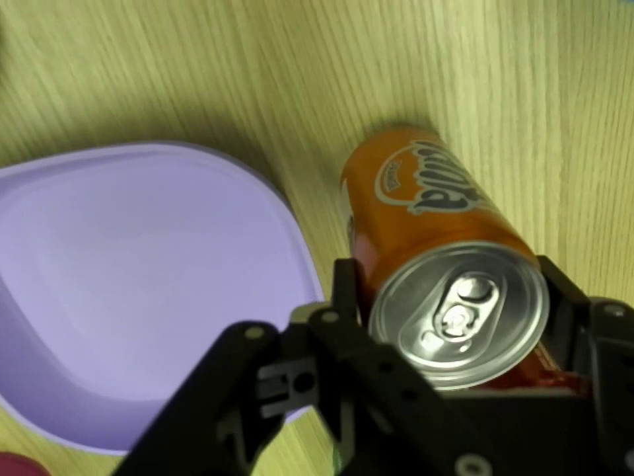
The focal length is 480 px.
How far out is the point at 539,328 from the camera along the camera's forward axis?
0.141 metres

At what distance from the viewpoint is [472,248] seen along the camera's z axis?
0.133m

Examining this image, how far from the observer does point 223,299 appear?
0.277m

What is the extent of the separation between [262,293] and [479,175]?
0.134 metres

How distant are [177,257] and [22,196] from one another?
76mm

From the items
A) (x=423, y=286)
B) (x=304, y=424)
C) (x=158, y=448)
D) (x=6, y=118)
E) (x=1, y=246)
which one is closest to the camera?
(x=158, y=448)

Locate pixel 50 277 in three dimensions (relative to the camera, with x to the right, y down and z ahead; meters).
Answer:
(-0.140, 0.021, 0.267)

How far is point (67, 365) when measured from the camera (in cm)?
29.9

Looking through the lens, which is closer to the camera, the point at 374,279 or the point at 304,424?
the point at 374,279

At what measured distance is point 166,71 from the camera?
0.216 metres

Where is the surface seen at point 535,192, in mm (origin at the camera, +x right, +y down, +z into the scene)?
(115, -24, 247)

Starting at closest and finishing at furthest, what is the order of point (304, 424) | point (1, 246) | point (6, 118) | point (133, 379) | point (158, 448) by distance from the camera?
point (158, 448)
point (6, 118)
point (1, 246)
point (133, 379)
point (304, 424)

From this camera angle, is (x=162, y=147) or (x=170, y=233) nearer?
(x=162, y=147)

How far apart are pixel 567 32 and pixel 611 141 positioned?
63 mm

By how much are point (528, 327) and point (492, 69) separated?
12.8 centimetres

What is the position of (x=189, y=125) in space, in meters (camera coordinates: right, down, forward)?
(-0.059, -0.052, 0.228)

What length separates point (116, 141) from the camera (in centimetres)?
23.2

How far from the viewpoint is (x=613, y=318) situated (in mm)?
115

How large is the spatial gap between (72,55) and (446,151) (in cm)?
16.3

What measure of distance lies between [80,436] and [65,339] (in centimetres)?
5.8

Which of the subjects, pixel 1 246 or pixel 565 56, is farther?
pixel 1 246

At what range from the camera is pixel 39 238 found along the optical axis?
25.5 centimetres

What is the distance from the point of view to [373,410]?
85mm
